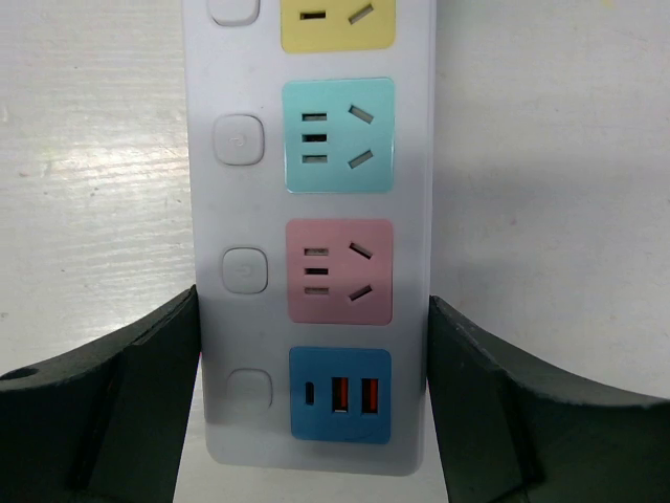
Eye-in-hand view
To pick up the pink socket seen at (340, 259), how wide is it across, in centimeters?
3.1 cm
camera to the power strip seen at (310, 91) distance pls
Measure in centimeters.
11.5 cm
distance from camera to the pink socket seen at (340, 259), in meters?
0.121 m
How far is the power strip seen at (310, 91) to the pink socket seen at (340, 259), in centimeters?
4.8 cm
